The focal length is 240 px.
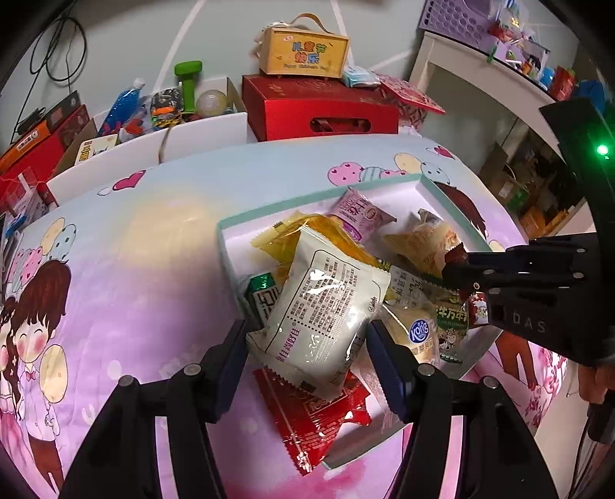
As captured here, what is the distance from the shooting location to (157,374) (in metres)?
0.155

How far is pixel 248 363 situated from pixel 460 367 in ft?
0.650

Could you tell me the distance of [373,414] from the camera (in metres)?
0.161

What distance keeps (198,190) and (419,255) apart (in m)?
0.268

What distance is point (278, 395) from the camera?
125 millimetres

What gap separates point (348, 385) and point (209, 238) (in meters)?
0.193

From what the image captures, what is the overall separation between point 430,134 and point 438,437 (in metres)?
1.219

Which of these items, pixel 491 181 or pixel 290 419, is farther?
pixel 491 181

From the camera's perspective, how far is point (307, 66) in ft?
1.432

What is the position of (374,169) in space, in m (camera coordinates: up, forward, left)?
(0.149, 0.337, -0.107)

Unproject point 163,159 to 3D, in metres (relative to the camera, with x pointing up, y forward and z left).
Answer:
(0.177, 0.317, 0.242)

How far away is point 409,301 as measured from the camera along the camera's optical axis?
18.9 cm

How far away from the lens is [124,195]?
0.248m

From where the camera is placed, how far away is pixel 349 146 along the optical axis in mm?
367

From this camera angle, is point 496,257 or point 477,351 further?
point 477,351

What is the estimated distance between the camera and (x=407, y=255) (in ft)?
0.710

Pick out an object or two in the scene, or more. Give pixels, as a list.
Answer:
- tray [446,195]

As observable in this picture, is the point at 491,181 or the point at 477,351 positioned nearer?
the point at 477,351
